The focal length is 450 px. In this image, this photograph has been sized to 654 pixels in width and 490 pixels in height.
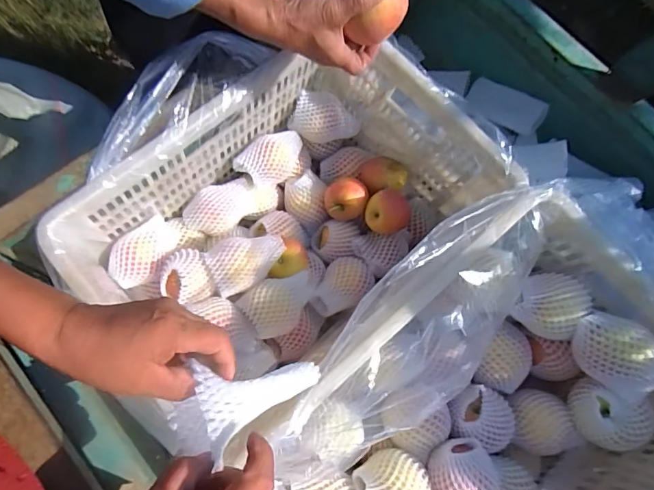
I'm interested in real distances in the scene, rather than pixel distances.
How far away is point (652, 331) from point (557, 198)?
20.3 centimetres

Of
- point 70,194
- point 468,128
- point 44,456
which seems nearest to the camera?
point 44,456

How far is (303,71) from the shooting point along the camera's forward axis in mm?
662

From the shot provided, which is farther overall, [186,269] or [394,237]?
[394,237]

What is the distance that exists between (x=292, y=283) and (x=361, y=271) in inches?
4.85

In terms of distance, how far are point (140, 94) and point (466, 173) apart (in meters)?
0.464

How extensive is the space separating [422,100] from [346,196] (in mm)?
180

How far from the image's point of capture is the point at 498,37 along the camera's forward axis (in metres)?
0.775

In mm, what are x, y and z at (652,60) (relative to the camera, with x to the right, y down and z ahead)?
(408, -237, 628)

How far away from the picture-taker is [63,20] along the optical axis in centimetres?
137.3

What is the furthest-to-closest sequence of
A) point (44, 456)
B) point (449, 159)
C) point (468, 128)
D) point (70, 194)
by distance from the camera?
point (449, 159) > point (468, 128) > point (70, 194) > point (44, 456)

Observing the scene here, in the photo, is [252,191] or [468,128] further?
[252,191]

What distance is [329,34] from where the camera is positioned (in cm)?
46.7

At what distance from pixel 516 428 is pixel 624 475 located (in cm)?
12.4

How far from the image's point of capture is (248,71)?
593mm

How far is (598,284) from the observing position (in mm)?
645

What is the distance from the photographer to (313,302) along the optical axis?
28.28 inches

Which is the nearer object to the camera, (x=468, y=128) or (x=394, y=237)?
(x=468, y=128)

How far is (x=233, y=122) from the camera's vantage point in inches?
24.95

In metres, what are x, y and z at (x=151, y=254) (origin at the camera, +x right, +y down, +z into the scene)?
(-0.265, 0.013, 0.639)

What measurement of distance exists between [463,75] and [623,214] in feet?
1.166

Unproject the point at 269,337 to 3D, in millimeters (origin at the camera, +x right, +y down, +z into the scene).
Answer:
(-88, 133, 646)

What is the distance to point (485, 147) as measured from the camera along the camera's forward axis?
61.4 cm
